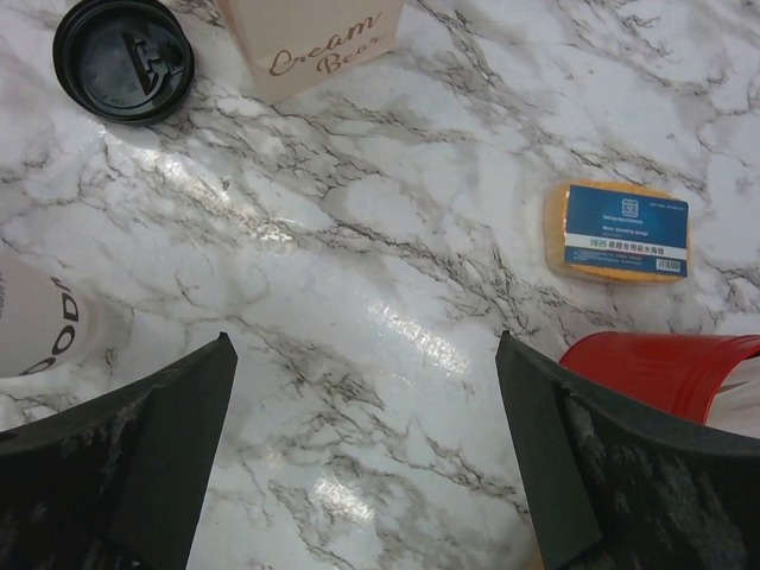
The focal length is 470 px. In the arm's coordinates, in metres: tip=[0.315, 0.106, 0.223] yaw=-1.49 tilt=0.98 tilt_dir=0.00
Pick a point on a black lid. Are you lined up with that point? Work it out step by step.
Black lid: at (122, 52)
Where the gripper would land if lowered straight down: (344, 341)
Offset right in the picture ≈ -0.161 m
Offset up in the picture ≈ 0.213 m
Picture right, in the arm's axes = (cos(yaw), sin(yaw)) = (cos(-1.49), sin(-1.49)) = (0.081, -0.997)
Picture up, in the arm's axes = (-sin(yaw), cos(yaw)) = (0.997, 0.081)
Move = offset right · picture right + offset up · picture up = -0.161 · (0.081, -0.997) + 0.213 · (0.997, 0.081) = (0.199, 0.178) m
Goal = tip + move = (0.315, 0.106) + (0.199, 0.178) = (0.514, 0.284) m
Length of the move = √(0.199² + 0.178²) = 0.267 m
Lined up (within 0.02 m)? 0.267 ≥ 0.02, so no
